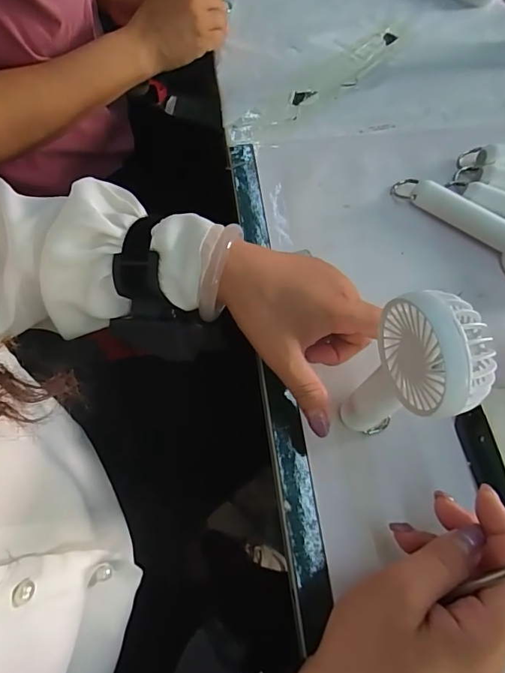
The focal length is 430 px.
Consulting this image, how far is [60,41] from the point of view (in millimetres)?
380

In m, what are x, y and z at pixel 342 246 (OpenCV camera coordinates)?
(0.082, -0.085, 0.398)

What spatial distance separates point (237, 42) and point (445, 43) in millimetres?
261

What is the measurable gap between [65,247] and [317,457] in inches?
8.95

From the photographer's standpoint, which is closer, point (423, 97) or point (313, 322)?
point (313, 322)

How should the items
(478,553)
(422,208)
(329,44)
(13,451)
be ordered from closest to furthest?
(13,451)
(478,553)
(422,208)
(329,44)

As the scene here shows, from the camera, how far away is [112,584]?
11.12 inches

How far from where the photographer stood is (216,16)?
1.476 ft

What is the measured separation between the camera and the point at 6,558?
0.197 m

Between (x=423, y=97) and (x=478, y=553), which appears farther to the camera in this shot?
(x=423, y=97)

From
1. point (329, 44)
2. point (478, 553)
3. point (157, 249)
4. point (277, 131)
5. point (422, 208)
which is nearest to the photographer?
point (478, 553)

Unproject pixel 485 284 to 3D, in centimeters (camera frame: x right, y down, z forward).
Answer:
(19.8, -4.7, 38.1)

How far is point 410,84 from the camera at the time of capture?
48.3 centimetres

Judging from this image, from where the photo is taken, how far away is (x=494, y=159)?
1.372 feet

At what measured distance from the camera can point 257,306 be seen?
27.4 centimetres

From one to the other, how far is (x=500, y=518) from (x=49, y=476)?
9.24 inches

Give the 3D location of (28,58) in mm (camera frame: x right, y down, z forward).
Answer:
(-211, -262, 370)

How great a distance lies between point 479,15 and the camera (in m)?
0.552

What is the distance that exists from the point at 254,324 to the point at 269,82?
1.134 ft

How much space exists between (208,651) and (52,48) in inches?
19.47

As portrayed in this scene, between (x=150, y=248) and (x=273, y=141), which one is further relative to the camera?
(x=273, y=141)

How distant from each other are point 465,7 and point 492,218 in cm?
39.0

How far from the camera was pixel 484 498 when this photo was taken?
0.836ft
